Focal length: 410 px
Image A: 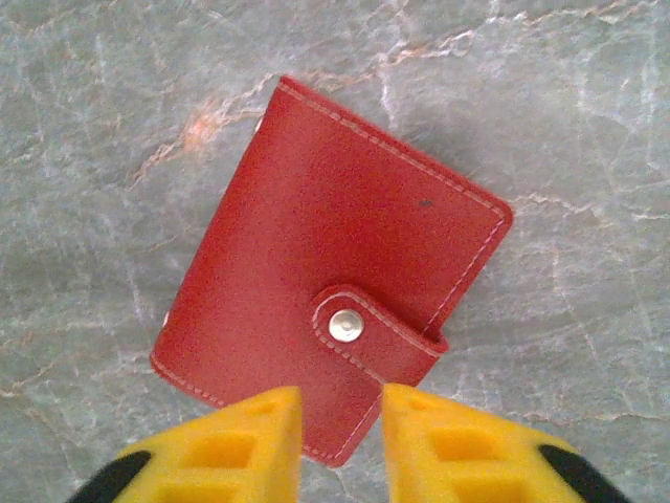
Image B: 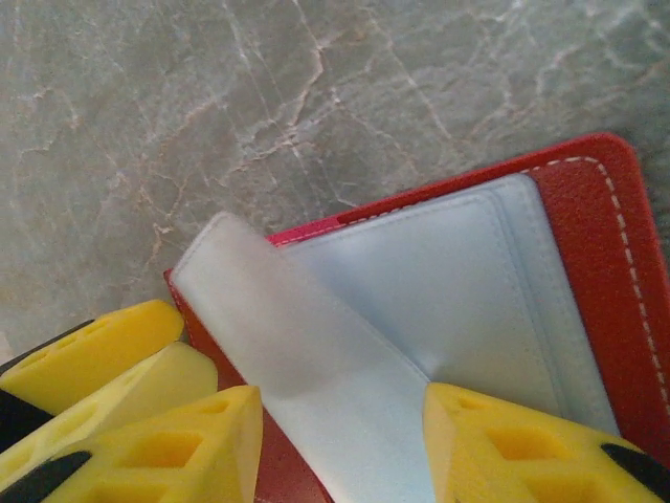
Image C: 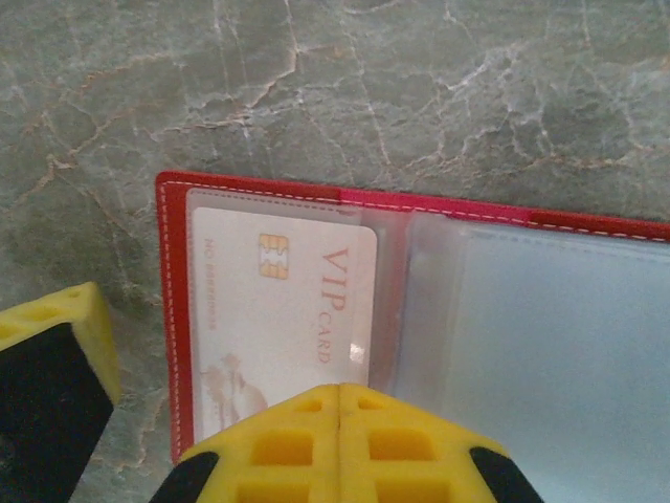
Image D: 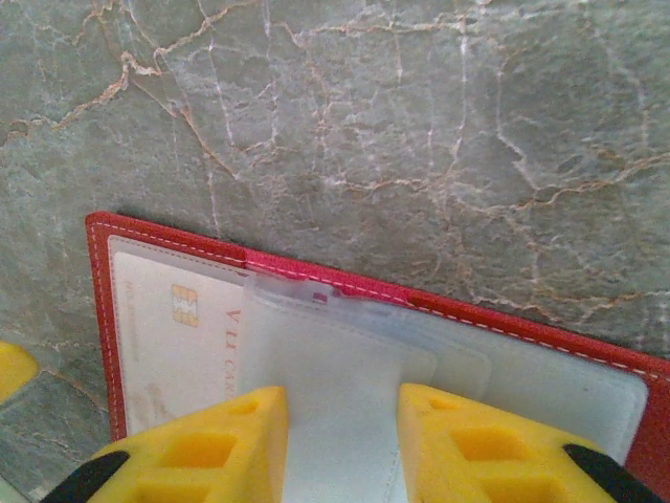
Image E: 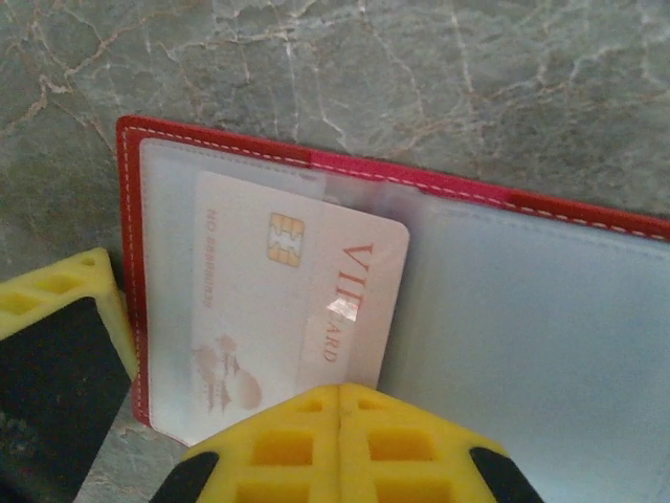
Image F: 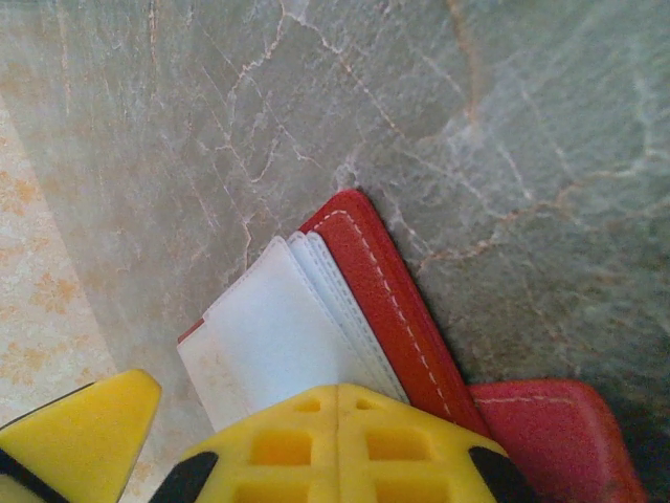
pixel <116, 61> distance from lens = 15.2 centimetres.
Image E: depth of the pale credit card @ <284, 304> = 10.5 centimetres.
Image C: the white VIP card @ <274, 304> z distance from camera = 10.8 centimetres.
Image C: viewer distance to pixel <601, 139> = 7.9 centimetres.
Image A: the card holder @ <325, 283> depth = 12.0 centimetres.
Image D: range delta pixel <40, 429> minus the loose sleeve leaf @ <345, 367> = 10.2 centimetres.
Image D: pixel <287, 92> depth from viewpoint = 9.0 centimetres.
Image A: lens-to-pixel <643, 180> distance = 11.3 centimetres.
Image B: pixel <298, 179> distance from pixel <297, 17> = 3.7 centimetres.
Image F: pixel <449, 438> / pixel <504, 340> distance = 1.9 centimetres.
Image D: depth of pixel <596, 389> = 7.3 centimetres.
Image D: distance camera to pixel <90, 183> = 12.8 centimetres.
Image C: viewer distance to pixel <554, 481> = 9.1 centimetres.
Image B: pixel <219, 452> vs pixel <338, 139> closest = Pixel <219, 452>.
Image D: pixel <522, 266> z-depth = 7.9 centimetres.
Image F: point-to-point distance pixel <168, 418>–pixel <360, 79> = 37.4 centimetres.
